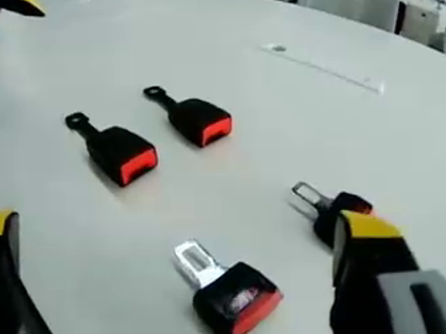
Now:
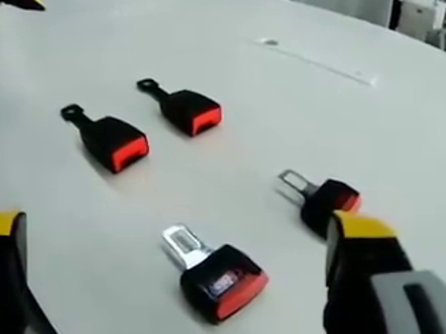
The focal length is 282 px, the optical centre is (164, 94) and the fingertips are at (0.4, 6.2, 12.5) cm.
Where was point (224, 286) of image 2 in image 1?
[240, 306]
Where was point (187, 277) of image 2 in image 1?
[200, 296]
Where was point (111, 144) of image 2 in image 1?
[118, 156]
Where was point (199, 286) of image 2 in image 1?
[213, 306]
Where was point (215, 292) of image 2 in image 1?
[230, 311]
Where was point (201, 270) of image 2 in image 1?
[215, 289]
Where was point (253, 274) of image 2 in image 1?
[268, 292]
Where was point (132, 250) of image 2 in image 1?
[141, 268]
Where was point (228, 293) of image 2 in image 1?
[243, 312]
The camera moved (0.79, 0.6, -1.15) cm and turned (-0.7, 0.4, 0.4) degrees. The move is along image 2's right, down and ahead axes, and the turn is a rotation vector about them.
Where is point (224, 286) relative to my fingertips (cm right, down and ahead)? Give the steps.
Same point in image 1: (240, 306)
Lens distortion: too large to triangulate
Depth by eye: about 15.0 cm
Right of the camera: about 4.0 cm
Down from the camera: about 12.7 cm
Offset = (right, down, depth) - fingertips = (4.0, 12.7, 15.0) - (0.4, 6.2, 12.5) = (3.6, 6.5, 2.5) cm
Between the fingers? no
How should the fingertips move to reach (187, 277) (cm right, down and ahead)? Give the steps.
Same point in image 1: (200, 296)
Lens distortion: too large to triangulate
Depth by eye: about 16.3 cm
Right of the camera: about 1.6 cm
Down from the camera: about 12.6 cm
Offset = (right, down, depth) - fingertips = (1.6, 12.6, 16.3) - (0.4, 6.2, 12.5) = (1.2, 6.4, 3.8) cm
Between the fingers? no
